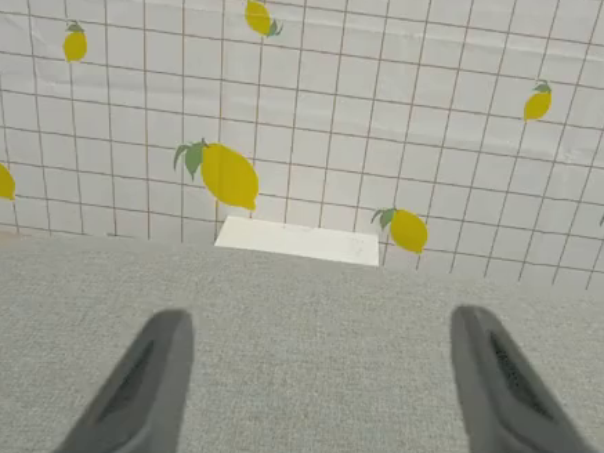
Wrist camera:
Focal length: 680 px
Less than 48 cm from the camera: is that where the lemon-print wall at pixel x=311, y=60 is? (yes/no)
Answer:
No
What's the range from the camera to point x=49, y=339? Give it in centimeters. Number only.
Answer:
34
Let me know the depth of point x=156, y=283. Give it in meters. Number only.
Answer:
0.40
